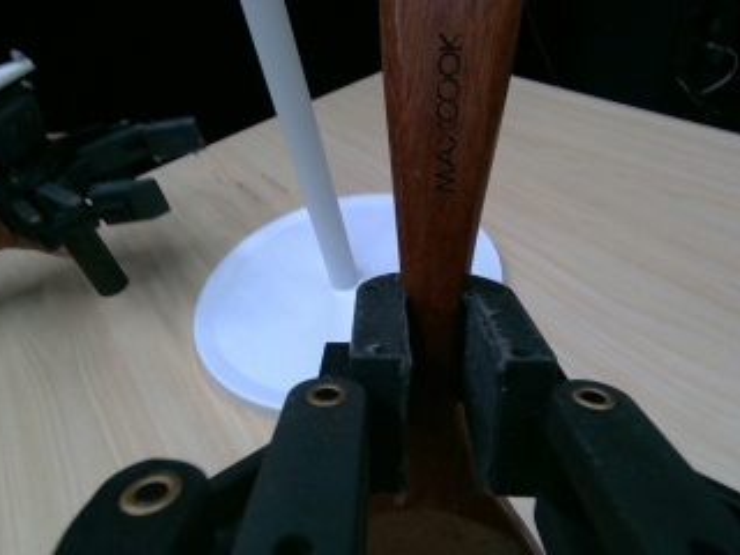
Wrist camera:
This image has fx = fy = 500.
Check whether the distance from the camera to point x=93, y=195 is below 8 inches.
No
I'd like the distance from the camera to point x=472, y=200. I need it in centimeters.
Approximately 8.3 centimeters.
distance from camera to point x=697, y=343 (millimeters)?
Estimated at 265 millimeters.
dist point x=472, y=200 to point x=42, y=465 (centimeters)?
I'd say 30.7 centimeters.
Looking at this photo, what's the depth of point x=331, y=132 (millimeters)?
I'd estimate 519 millimeters.
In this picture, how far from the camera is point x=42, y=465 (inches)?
Looks like 11.1 inches.
